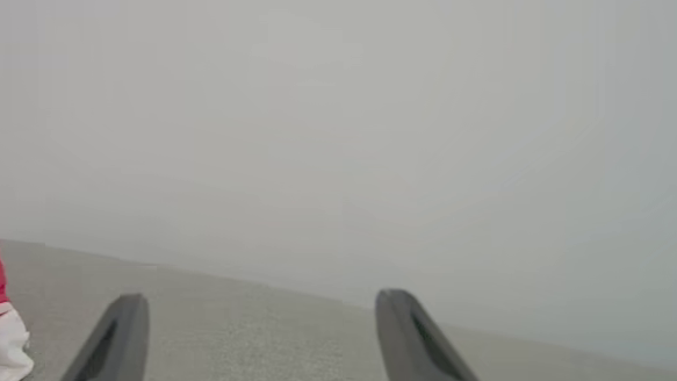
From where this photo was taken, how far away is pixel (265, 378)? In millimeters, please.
Roughly 356 mm.
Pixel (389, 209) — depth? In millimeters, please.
Roughly 634 mm.
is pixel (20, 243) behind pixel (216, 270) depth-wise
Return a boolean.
False
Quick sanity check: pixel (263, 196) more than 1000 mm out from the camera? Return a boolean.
False
